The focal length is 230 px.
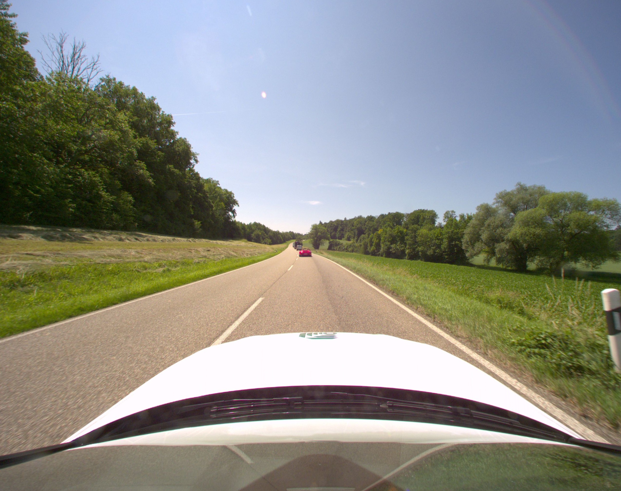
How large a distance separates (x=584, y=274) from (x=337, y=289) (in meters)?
86.5

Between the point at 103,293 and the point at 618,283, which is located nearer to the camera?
the point at 103,293

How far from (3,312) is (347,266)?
14.8 metres

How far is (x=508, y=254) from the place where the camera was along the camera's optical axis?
61.8 meters

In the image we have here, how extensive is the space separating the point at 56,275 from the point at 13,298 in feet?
5.71

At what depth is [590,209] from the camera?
50.5 m

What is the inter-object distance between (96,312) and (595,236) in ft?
270

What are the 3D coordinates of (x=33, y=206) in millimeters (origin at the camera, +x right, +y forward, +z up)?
(-20884, 17240, 2749)

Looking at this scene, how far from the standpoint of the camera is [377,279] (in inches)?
382

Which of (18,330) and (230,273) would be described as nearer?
(18,330)

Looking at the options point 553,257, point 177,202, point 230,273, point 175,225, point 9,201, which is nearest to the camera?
point 230,273

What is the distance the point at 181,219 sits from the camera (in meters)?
47.0

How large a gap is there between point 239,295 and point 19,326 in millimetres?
4450

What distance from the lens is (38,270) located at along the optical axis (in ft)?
24.2

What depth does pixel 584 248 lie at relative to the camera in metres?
52.9

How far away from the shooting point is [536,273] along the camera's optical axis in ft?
202

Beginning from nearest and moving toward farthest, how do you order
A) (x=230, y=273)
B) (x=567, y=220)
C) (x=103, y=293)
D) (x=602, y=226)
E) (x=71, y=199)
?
(x=103, y=293) → (x=230, y=273) → (x=71, y=199) → (x=602, y=226) → (x=567, y=220)

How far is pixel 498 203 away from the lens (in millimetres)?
72250

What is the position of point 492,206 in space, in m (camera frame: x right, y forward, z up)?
(51.92, 68.03, 10.99)

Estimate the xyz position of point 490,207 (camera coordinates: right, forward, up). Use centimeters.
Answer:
(5155, 6837, 1068)

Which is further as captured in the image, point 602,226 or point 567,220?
point 567,220

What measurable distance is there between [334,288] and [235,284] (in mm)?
4153

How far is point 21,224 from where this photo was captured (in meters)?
16.5
